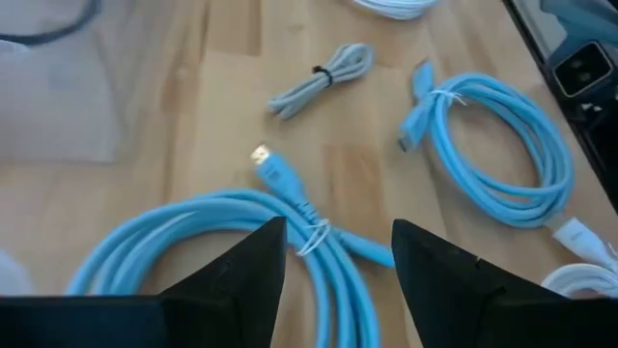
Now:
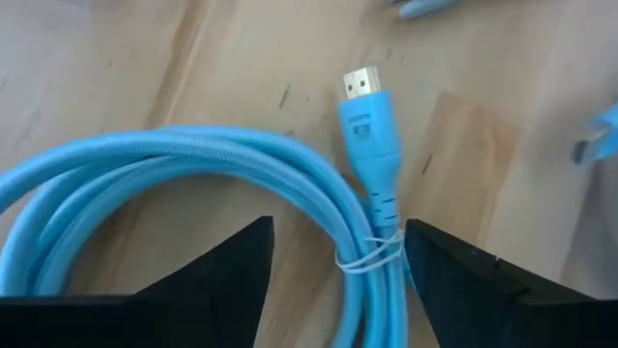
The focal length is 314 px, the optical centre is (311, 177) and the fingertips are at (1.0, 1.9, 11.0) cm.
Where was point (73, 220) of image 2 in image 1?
[134, 269]
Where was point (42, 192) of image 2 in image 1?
[112, 257]
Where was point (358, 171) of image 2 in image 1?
[284, 196]
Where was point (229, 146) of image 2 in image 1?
[218, 199]
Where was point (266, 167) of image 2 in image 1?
[243, 206]
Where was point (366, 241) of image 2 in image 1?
[306, 229]
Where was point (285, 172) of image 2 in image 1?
[254, 207]
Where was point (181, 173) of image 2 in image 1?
[191, 226]
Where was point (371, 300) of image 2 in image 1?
[328, 266]
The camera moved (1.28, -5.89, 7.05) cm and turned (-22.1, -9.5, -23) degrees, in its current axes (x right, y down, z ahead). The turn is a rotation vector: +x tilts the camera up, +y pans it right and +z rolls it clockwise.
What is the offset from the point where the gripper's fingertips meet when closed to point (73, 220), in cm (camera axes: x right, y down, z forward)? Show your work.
Same point in image 1: (134, 269)
Lens distortion: small
Corrected for the turn = (134, 269) rotated by (22.1, 9.5, 23) degrees = (200, 85)
Disparity in y = 85 - 220 = -135 px
Pixels from centre = 85 - 177 = -92 px
Depth = (focal length * move down - pixels from centre * move ahead) / disparity = (314 * (-5.89) - (-92) * 7.05) / (-135) = (-1849.46 - (-648.6)) / (-135) = -1200.86 / (-135) = 8.9 cm
Right of the camera = (x - centre x) * depth / focal length = (73 - 311) * 8.9 / 314 = -6.7 cm
Down from the camera = (y - centre y) * depth / focal length = (220 - 177) * 8.9 / 314 = 1.2 cm
From the fingertips = (right, down, depth) - fingertips = (-6.7, 1.2, 8.9) - (1.0, 1.9, 11.0) = (-7.7, -0.7, -2.1) cm
Between the fingers? no
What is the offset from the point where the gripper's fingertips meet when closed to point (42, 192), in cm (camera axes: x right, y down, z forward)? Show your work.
Same point in image 1: (112, 257)
Lens distortion: small
Corrected for the turn = (112, 257) rotated by (22.1, 9.5, 23) degrees = (184, 66)
Disparity in x = 184 - 42 = 142 px
Pixels from centre = 184 - 311 = -127 px
Depth = (focal length * move right - pixels from centre * move ahead) / disparity = (314 * 1.28 - (-127) * 7.05) / 142 = (401.92 - (-895.35)) / 142 = 1297.27 / 142 = 9.1 cm
Right of the camera ≈ -8.0 cm
Down from the camera ≈ 0.5 cm
From the fingertips = (right, down, depth) - fingertips = (-8.0, 0.5, 9.1) - (1.0, 1.9, 11.0) = (-9.0, -1.4, -1.9) cm
Between the fingers? no
